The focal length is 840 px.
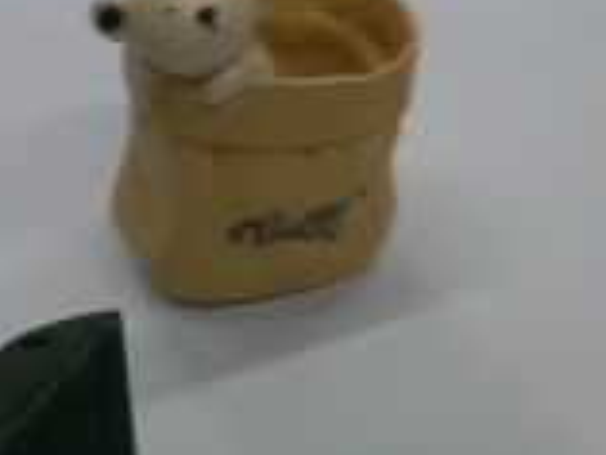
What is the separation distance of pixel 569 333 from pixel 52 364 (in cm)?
20.3

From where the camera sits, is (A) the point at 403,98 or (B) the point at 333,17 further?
(B) the point at 333,17

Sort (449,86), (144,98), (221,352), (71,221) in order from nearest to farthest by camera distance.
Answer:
(144,98) < (221,352) < (71,221) < (449,86)

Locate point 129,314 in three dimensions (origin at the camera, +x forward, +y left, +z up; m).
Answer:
(0.247, 0.049, -0.025)

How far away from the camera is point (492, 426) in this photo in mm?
224

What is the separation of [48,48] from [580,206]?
212 mm

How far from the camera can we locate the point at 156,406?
0.224 metres

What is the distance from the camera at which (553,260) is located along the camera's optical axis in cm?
27.6

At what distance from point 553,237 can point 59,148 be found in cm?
17.2

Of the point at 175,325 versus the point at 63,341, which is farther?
the point at 175,325

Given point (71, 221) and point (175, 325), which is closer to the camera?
point (175, 325)

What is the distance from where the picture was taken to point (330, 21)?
10.05 inches

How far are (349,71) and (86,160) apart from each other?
0.321 feet

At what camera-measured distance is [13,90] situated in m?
0.322

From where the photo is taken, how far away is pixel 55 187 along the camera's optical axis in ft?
0.935

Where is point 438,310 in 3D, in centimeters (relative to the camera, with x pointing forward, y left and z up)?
(25.6, -4.2, -2.6)

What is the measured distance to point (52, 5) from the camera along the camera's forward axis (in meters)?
0.368

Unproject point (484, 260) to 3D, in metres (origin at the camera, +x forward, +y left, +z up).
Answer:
(0.274, -0.061, -0.011)

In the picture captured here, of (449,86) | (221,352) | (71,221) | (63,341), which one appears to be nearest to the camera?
(63,341)

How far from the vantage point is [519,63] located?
1.206ft

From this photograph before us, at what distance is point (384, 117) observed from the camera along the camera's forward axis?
223 mm

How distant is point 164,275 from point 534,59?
0.211m

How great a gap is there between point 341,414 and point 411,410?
0.019 m
